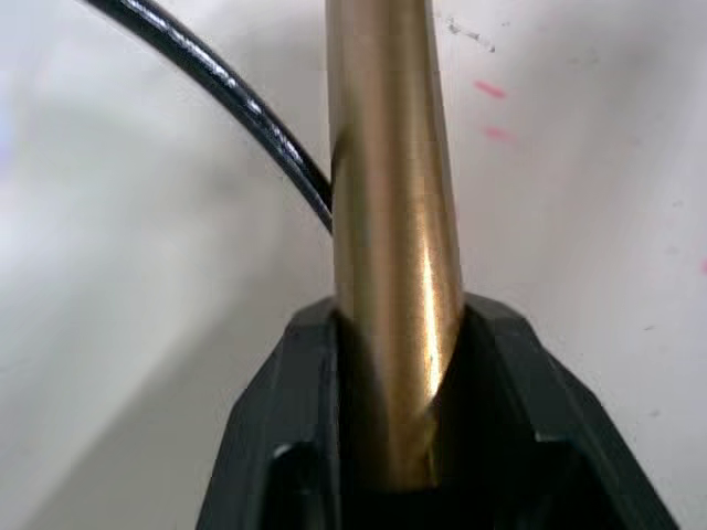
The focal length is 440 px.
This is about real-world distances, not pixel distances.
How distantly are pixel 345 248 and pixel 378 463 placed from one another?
0.038 m

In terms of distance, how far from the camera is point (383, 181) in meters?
0.083

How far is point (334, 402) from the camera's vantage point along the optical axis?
2.54 inches

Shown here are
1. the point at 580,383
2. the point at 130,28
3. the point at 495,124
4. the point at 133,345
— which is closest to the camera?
the point at 580,383

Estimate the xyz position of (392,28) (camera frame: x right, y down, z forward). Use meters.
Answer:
(0.008, -0.052, 0.093)

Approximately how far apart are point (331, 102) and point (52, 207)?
0.093 meters

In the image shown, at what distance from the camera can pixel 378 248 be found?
79 millimetres

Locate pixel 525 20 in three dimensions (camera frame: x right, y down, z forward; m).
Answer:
(0.069, -0.100, 0.173)

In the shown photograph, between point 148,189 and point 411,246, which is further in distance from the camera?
point 148,189

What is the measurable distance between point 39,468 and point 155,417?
0.028 metres

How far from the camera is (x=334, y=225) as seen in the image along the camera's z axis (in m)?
0.088

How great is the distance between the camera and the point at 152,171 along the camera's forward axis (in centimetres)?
13.4

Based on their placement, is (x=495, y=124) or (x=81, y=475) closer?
(x=81, y=475)

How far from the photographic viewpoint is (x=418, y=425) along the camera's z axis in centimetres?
6.9

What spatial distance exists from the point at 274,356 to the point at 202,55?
2.55 inches

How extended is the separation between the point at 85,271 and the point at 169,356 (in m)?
0.036

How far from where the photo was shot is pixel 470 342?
0.076m

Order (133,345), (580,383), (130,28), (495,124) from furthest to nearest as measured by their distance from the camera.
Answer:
(495,124), (133,345), (130,28), (580,383)

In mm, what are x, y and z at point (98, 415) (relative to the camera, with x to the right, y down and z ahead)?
(-64, 37, 108)

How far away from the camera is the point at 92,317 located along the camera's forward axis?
11.7cm

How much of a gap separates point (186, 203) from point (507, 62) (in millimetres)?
128

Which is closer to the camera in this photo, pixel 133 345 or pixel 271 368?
pixel 271 368

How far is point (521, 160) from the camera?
146 mm
